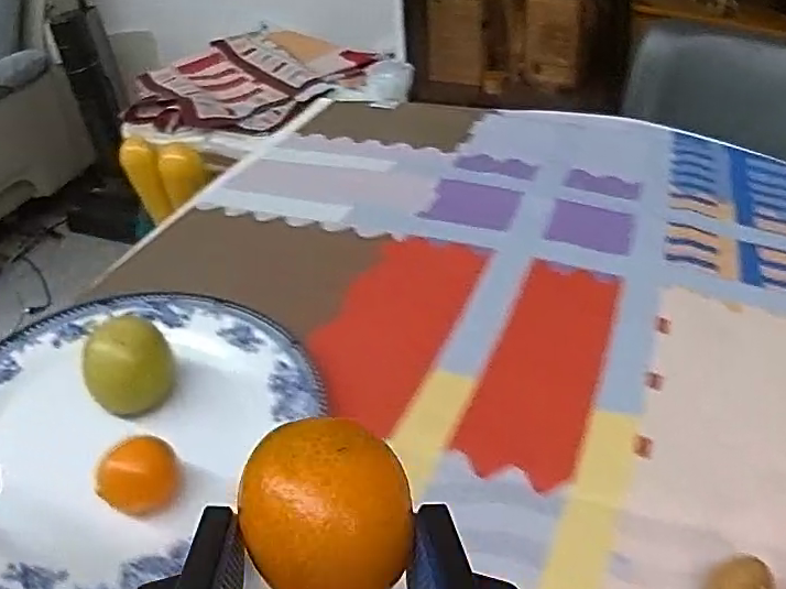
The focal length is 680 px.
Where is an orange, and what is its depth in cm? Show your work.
Position in the image: (323, 506)
Endpoints: (238, 521), (410, 509)
Size in the image = √((410 - 238)² + (521 - 509)²) = 172 px
Real size ≈ 2.9 cm
Depth = focal length × real size / size in the image = 680 × 2.9 / 172 = 11.5 cm
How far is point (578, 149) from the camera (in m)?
0.548
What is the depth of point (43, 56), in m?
1.776
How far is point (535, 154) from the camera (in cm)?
54.0
